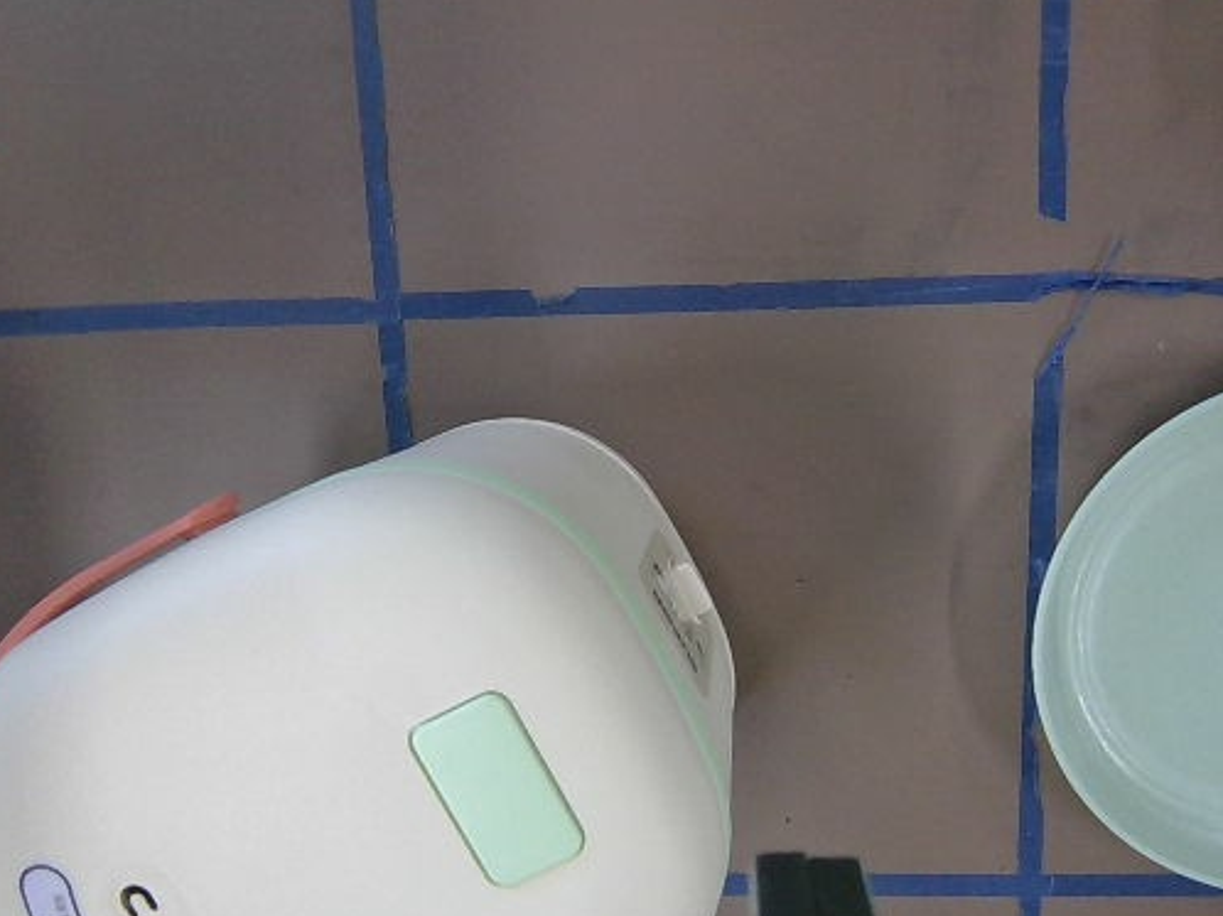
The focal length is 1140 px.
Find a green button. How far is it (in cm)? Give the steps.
Position in the image: (480, 760)
Edges: (452, 711), (544, 871)
Span in the image = √((544 − 452)² + (871 − 711)²) = 185 px
Physical span ≈ 4.4 cm
Distance from the camera = focal length × physical span / span in the image = 1140 × 4.4 / 185 = 27.1 cm
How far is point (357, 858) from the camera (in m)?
0.265
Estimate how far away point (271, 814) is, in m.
0.263
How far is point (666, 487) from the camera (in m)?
0.434
